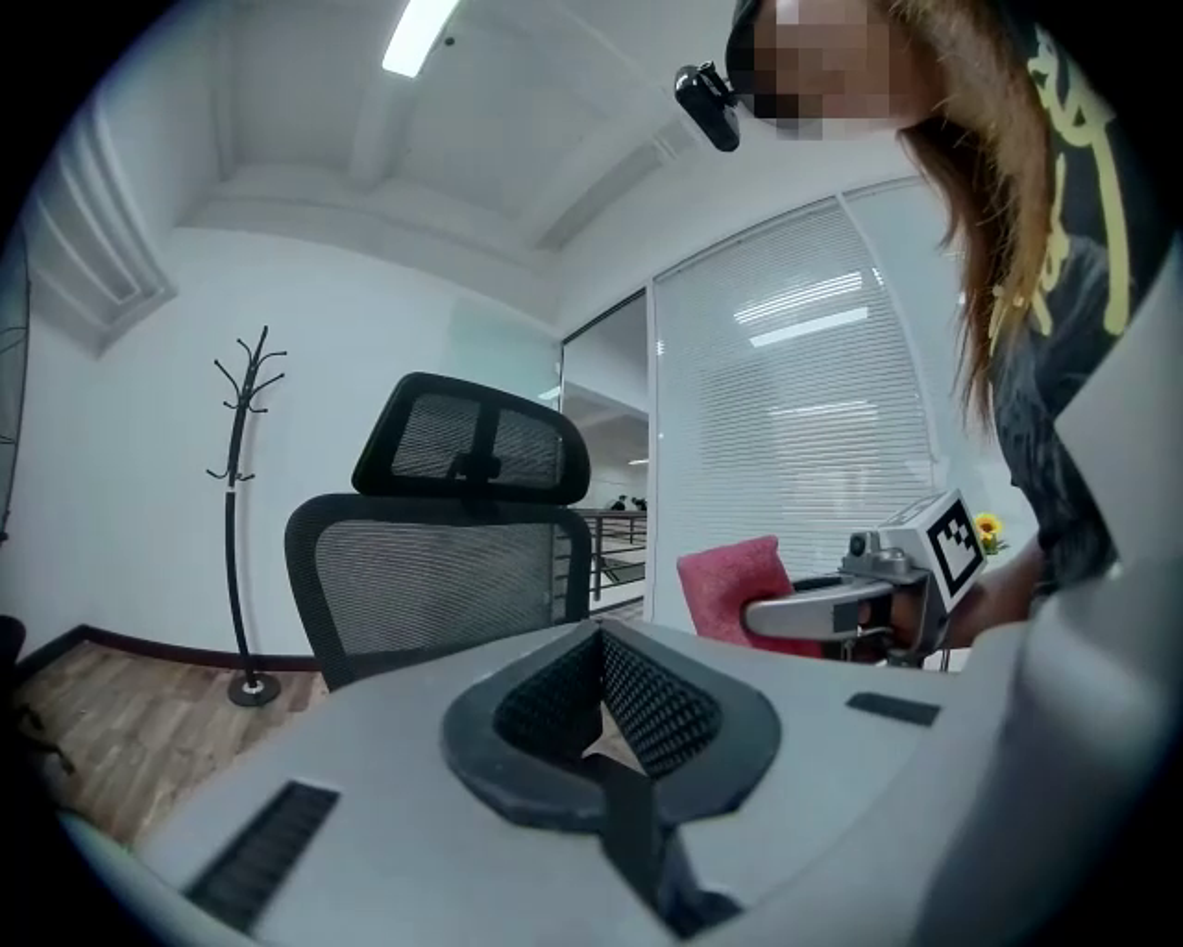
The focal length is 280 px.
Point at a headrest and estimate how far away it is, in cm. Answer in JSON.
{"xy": [446, 435], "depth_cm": 36.7}
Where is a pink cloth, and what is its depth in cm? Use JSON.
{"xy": [729, 578], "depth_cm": 18.1}
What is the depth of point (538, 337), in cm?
202.6
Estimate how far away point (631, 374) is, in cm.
171.8
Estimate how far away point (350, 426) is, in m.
1.177
